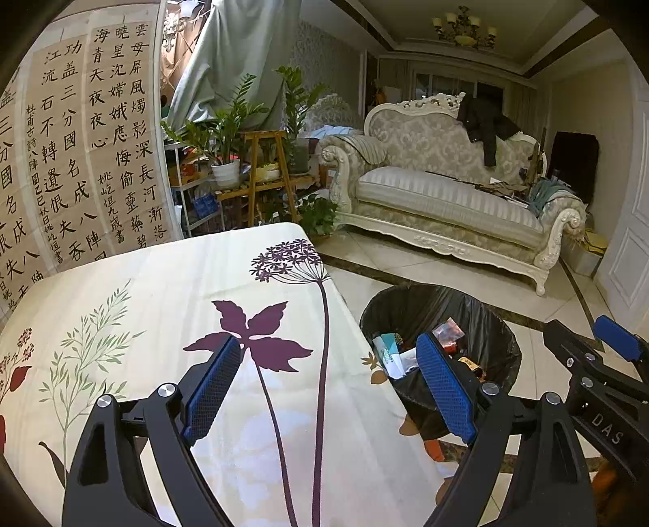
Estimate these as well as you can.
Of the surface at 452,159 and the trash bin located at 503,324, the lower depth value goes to the trash bin located at 503,324.
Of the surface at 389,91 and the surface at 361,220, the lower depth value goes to the surface at 361,220.
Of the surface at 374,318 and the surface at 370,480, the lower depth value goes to the surface at 370,480.
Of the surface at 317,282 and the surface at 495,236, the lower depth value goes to the surface at 317,282.
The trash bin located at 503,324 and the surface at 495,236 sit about 120.1 centimetres from each other.
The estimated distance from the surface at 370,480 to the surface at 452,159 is 210.2 centimetres.
